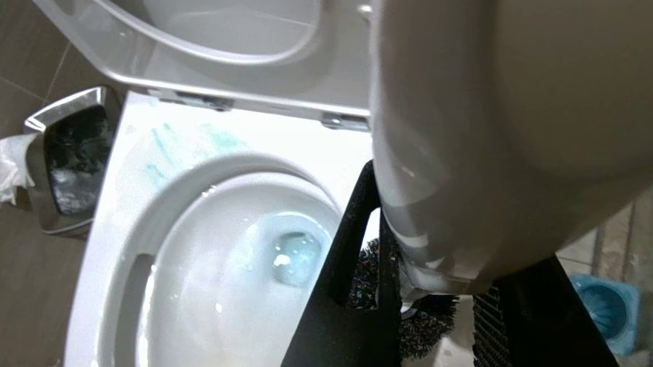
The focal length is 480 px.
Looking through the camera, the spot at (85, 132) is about 88.8 cm away.
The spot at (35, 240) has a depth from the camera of 92.8 cm.
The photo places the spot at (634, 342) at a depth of 61.5 cm.
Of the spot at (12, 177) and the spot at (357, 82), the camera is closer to the spot at (357, 82).
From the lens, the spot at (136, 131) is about 63.5 cm away.
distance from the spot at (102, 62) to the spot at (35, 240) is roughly 50.3 cm
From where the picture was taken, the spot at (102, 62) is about 58.0 cm away.
